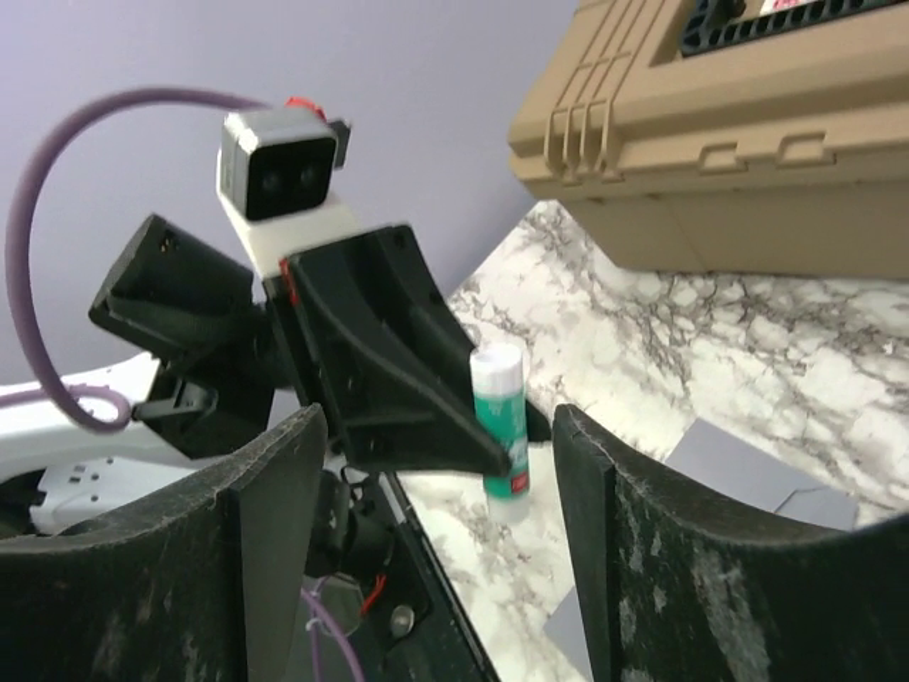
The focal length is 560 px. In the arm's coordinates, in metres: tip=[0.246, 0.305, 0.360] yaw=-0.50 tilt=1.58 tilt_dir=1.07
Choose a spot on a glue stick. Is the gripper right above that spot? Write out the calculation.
Glue stick: pixel (497, 365)
Going straight down, the gripper lands at: (766, 654)
Error right in the image ≈ -0.002 m
Error up in the image ≈ 0.042 m
Image right, in the arm's axes = (cos(yaw), sin(yaw)) = (cos(-0.50), sin(-0.50)) = (0.878, -0.479)
Image up, in the arm's axes = (-sin(yaw), cos(yaw)) = (0.479, 0.878)
Move = error right × image right + error up × image up = -0.002 × (0.878, -0.479) + 0.042 × (0.479, 0.878) = (0.018, 0.038) m
Target = tip + move = (0.246, 0.305) + (0.018, 0.038) = (0.264, 0.343) m
Distance to move = √(0.018² + 0.038²) = 0.042 m
Lined up (within 0.02 m)? 0.042 ≥ 0.02, so no
